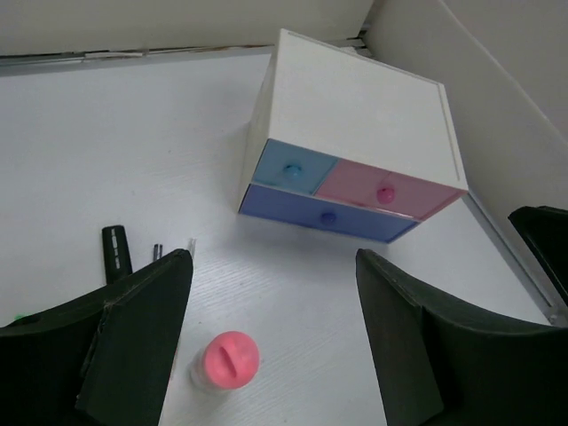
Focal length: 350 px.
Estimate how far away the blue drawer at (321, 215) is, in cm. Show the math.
Actual size ≈ 21.9 cm
Endpoints: (244, 198), (403, 233)
Size in pixels = √((403 - 244)² + (233 - 198)²) = 163 px
Depth = focal length · actual size / size in pixels = 350 · 21.9 / 163 = 47.0 cm
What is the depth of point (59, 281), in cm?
35.7
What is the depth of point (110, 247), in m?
0.378
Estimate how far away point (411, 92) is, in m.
0.428
